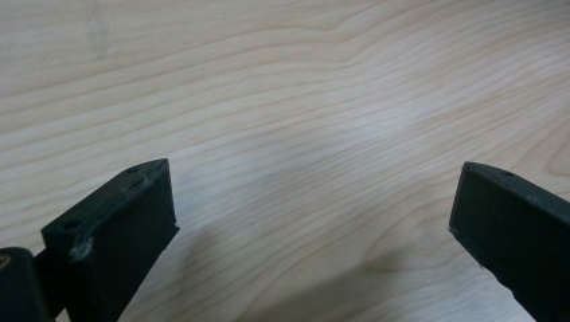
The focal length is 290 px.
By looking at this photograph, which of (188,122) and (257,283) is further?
(188,122)

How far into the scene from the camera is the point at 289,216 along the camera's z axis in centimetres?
11.6

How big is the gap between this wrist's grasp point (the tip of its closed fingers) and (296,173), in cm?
1.3

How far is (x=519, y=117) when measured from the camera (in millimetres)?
146

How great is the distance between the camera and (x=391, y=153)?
13.2cm

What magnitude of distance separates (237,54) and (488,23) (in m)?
0.16

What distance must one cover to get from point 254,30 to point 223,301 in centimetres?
13.8

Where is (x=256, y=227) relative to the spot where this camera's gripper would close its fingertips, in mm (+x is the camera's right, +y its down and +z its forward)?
(-21, 18, 0)

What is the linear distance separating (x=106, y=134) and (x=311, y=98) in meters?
0.10

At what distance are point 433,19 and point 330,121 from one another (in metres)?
0.11

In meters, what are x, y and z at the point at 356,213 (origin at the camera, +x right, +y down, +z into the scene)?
(0.029, 0.021, 0.118)

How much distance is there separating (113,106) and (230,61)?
0.06 m

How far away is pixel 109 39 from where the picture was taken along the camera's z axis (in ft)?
0.51

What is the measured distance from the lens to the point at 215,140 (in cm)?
13.0

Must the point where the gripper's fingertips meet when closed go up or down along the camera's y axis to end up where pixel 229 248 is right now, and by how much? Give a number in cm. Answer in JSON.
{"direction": "down", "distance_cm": 2.6}

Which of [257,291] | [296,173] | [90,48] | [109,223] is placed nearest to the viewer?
[109,223]

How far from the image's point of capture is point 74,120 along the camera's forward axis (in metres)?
0.13

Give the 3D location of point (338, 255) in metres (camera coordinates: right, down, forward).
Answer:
(0.020, 0.036, 0.111)

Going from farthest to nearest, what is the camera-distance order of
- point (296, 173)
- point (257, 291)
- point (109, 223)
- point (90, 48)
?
point (90, 48) > point (296, 173) > point (257, 291) > point (109, 223)

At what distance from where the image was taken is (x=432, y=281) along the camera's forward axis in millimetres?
108

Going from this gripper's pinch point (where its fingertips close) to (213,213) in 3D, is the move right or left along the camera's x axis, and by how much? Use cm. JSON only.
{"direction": "left", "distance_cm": 3.8}

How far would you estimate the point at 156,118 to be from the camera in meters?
0.13

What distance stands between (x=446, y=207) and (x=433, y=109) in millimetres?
52

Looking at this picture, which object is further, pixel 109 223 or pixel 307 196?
pixel 307 196

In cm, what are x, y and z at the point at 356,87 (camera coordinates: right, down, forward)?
(3.7, -3.8, 14.9)

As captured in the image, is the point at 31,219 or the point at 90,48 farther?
the point at 90,48

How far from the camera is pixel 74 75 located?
14.2 cm
